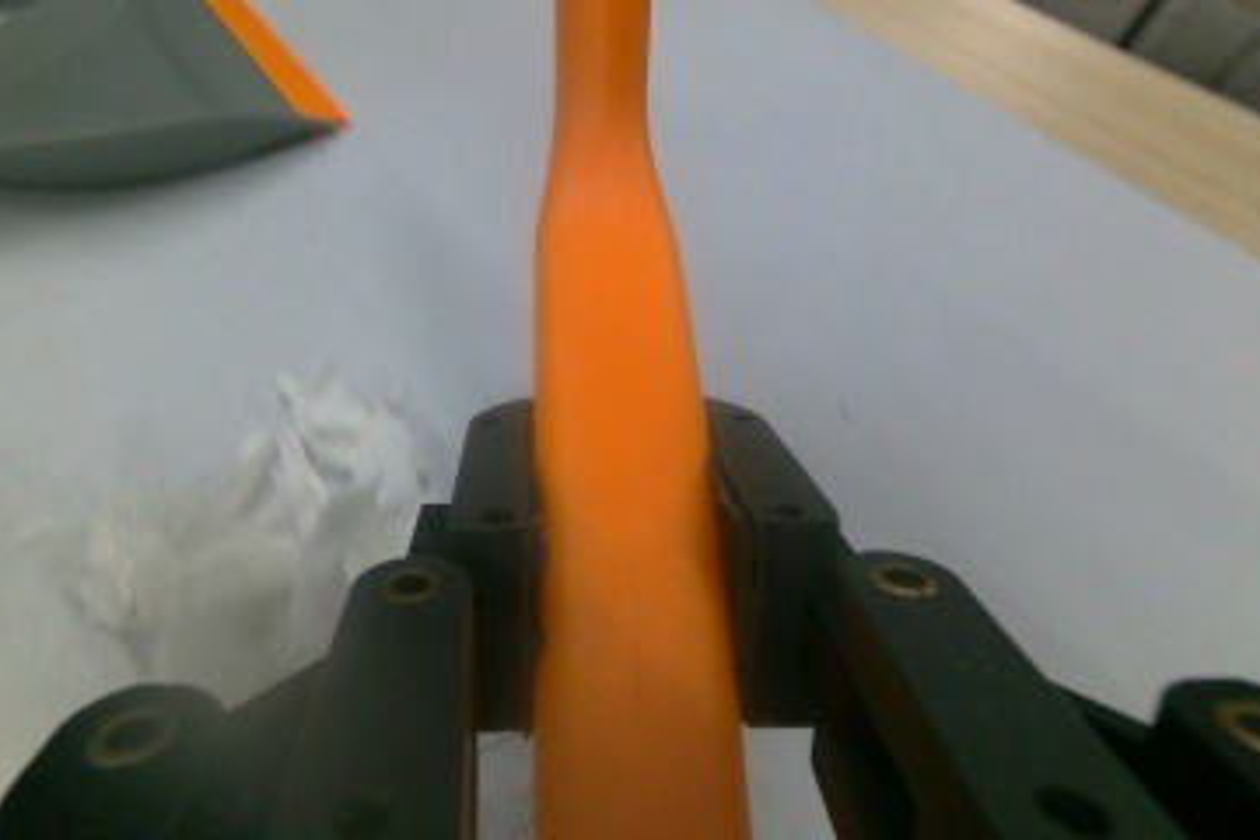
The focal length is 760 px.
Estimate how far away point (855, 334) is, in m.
0.209
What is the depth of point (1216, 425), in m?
0.188
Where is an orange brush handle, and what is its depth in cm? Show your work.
Position in the image: (624, 435)
Edge pixels: (537, 423), (705, 418)
Span in the image = √((705 - 537)² + (423 - 418)²) = 168 px
Physical span ≈ 2.0 cm
Depth = focal length × physical span / span in the image = 760 × 2.0 / 168 = 9.0 cm
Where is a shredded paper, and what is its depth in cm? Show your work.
Position in the image: (274, 509)
Edge pixels: (110, 632), (415, 446)
Span in the image = √((415 - 110)² + (632 - 446)²) = 357 px
Physical span ≈ 8.0 cm
Depth = focal length × physical span / span in the image = 760 × 8.0 / 357 = 17.0 cm
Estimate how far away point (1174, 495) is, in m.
0.178
